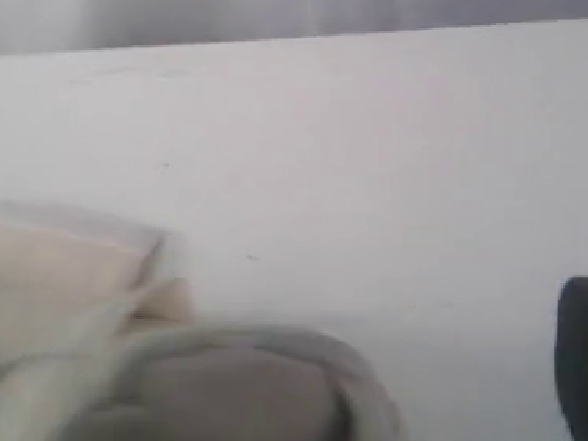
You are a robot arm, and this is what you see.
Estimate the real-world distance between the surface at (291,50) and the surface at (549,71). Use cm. 18.8 centimetres
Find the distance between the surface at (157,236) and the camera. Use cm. 47.5 centimetres
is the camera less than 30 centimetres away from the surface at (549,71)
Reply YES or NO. NO
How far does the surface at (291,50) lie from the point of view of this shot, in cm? 58.8 centimetres
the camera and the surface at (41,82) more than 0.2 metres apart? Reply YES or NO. YES
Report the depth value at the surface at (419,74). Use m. 0.559 metres
